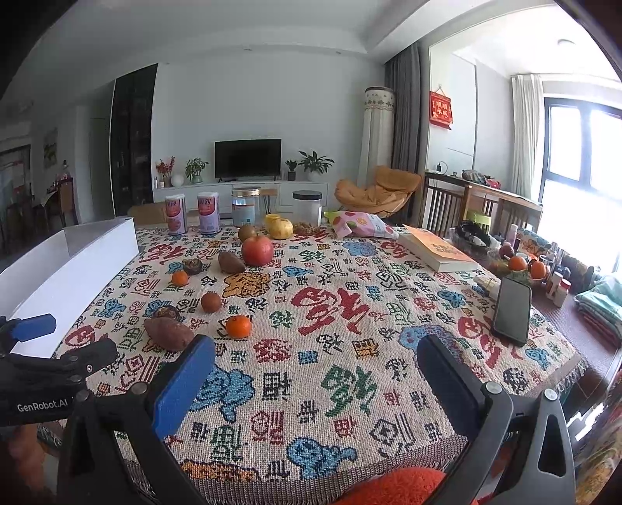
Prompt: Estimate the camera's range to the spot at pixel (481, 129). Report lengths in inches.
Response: 82 inches

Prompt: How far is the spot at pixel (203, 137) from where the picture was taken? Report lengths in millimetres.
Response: 2563 millimetres

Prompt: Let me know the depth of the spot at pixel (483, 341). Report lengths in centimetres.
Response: 29 centimetres

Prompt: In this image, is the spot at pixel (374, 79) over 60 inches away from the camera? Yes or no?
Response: yes

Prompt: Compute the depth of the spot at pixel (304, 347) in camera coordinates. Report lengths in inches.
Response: 11 inches

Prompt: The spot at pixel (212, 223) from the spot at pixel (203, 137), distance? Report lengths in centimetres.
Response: 275 centimetres

